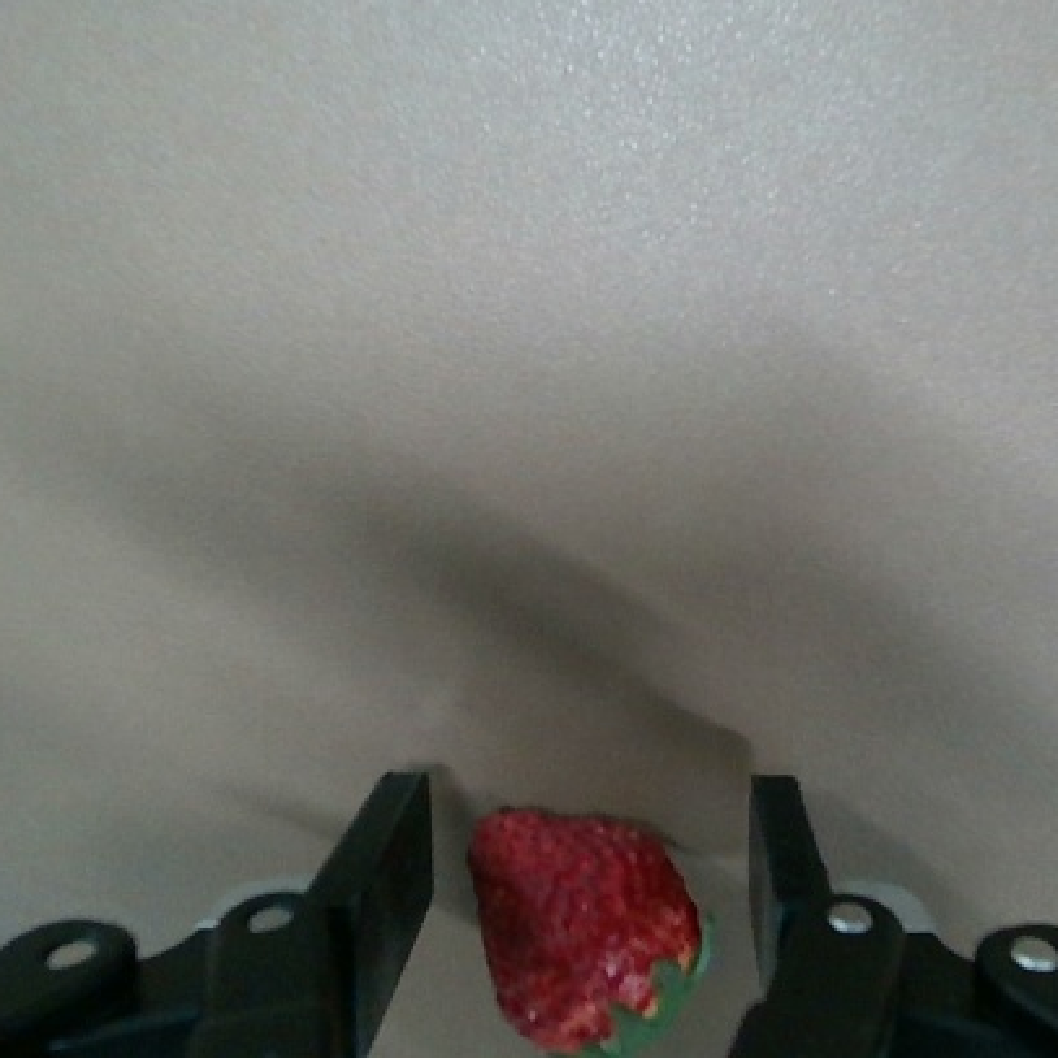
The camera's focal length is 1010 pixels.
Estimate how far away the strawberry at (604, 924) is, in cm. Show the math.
True size ≈ 3.2 cm
Edge pixels: (484, 949), (696, 906)
Size in pixels = √((696 − 484)² + (949 − 906)²) = 216 px
Depth = focal length × true size ÷ size in pixels = 1010 × 3.2 ÷ 216 = 15.0 cm
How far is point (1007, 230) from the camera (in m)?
0.14
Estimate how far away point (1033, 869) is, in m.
0.16
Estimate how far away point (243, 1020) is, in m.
0.09
